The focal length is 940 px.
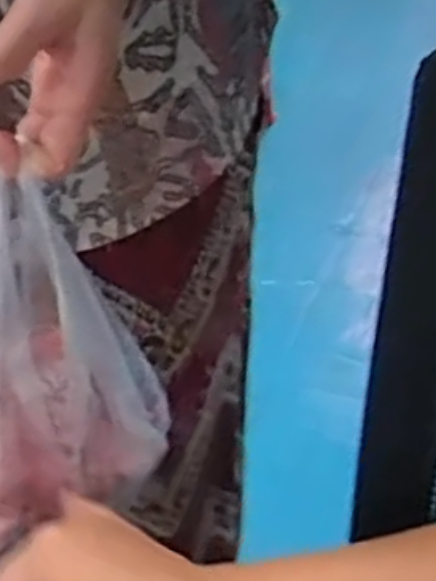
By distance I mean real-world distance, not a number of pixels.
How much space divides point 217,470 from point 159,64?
1.497 feet

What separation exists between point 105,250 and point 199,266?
0.261 feet

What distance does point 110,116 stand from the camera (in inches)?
23.30

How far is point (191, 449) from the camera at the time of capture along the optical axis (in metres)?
0.817

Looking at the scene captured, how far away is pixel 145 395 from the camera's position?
614 millimetres

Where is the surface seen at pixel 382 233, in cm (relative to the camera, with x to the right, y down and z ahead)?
(36.2, -12.9, 213.0)

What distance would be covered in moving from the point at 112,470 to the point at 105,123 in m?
0.217

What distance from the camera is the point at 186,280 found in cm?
71.1

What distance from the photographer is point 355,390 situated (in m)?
1.767

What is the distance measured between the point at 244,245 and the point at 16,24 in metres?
0.376

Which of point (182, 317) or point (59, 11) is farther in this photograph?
point (182, 317)

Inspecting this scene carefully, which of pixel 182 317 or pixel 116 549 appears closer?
pixel 116 549

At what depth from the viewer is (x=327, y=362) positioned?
1807 millimetres

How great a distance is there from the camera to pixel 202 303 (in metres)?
0.730

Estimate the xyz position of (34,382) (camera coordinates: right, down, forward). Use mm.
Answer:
(-103, 52, 525)

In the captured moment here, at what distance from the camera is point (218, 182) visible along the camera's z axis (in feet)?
2.267

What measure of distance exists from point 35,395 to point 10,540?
0.088 m

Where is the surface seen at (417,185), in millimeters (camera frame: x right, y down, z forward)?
(96, -51, 464)

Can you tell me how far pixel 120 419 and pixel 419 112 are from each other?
0.842 ft

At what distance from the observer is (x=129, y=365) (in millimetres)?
585

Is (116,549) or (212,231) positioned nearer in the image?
(116,549)
